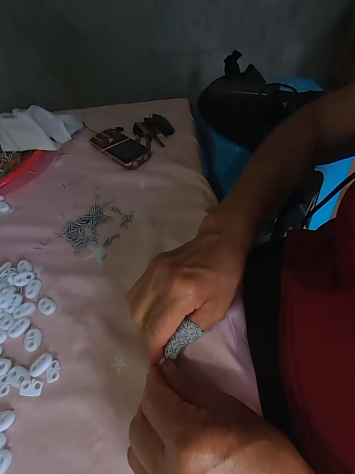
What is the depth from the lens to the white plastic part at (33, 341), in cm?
25.1
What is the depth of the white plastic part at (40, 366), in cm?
23.6
